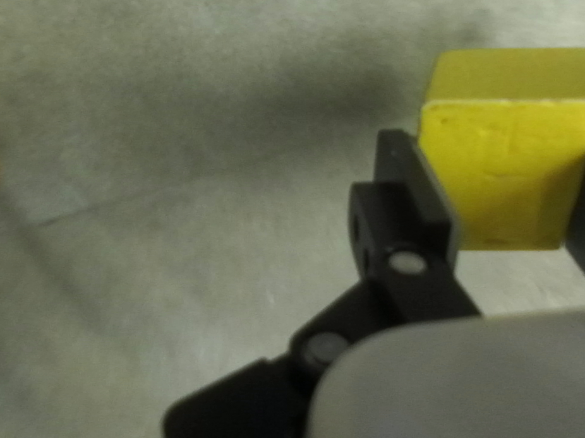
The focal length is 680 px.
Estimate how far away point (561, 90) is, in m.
0.140
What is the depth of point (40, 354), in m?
0.274
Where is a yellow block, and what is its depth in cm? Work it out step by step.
Pixel: (510, 167)
Edge pixels: (510, 48), (510, 249)
Span in pixels = 249 − 48 = 201 px
True span ≈ 4.6 cm
Distance from the camera = focal length × true span ÷ span in pixels = 680 × 4.6 ÷ 201 = 15.6 cm
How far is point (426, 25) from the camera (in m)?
0.186
